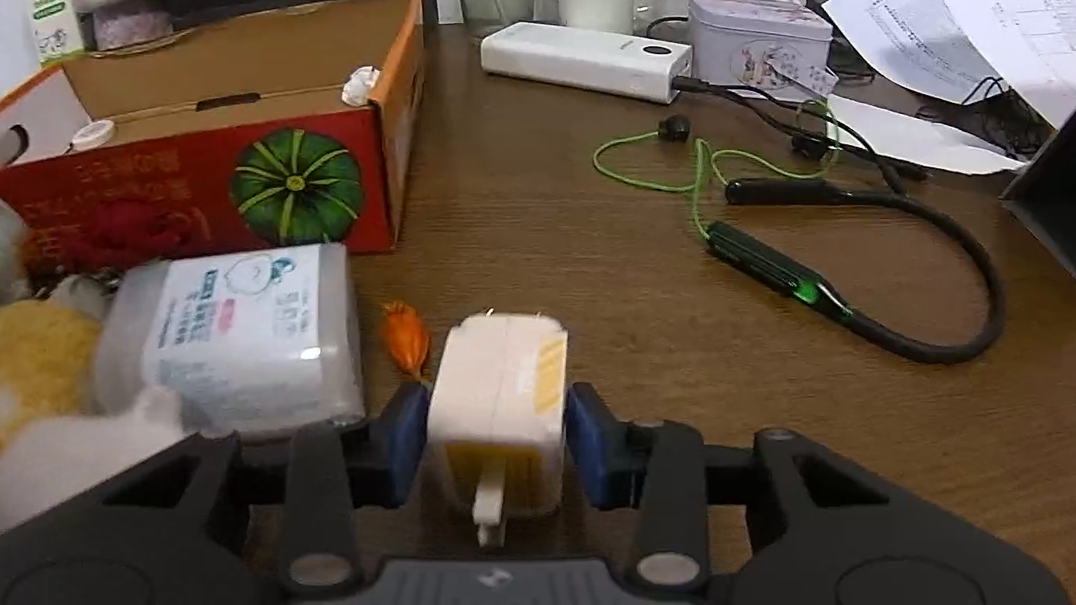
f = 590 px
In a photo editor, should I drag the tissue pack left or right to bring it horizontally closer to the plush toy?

left

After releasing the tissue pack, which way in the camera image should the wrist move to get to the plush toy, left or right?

left

